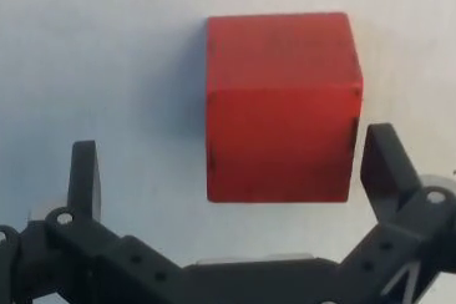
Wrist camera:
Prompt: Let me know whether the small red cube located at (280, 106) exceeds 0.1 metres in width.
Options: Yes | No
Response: No

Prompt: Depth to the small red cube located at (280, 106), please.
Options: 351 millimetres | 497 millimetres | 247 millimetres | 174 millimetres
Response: 247 millimetres

